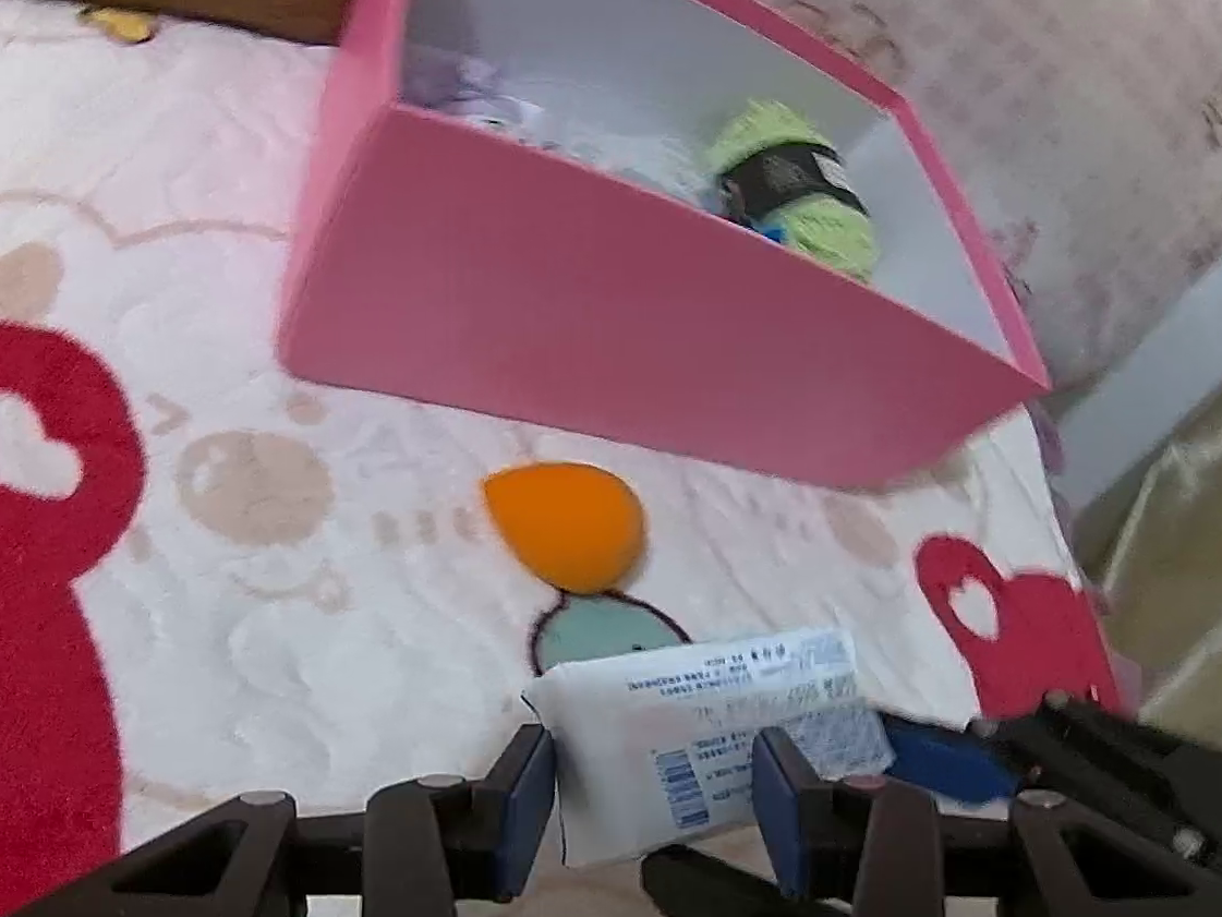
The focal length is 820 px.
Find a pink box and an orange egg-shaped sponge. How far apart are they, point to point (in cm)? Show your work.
Pink box: at (462, 265), depth ≈ 20.4 cm
Orange egg-shaped sponge: at (571, 521), depth ≈ 24.8 cm
Offset in the image plane ≈ 7.2 cm
Depth offset = 24.8 − 20.4 = 4.4 cm
Straight-line distance = √(offset in the image plane² + depth offset²) = √(7.2² + 4.4²) = 8.4 cm
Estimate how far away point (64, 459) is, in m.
0.18
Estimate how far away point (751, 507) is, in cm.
33.2
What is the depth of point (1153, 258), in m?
0.51
